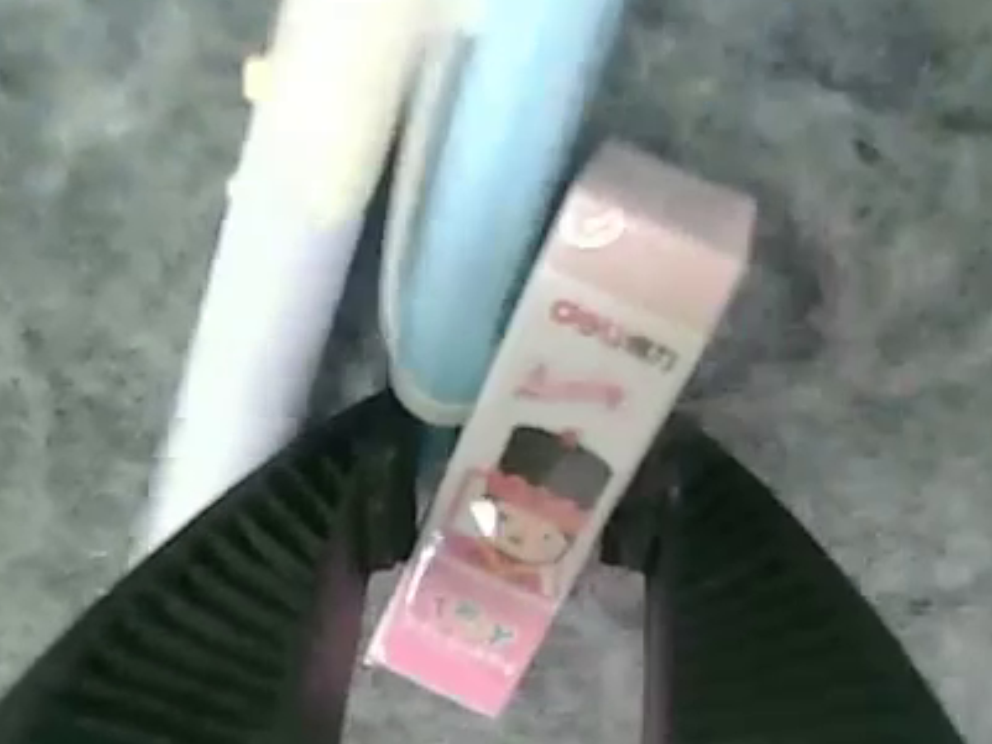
I'm curious how wide the small pink-and-white boxed eraser is. Answer: 1.6 cm
The pale blue pen is how far from the camera? Answer: 9.4 cm
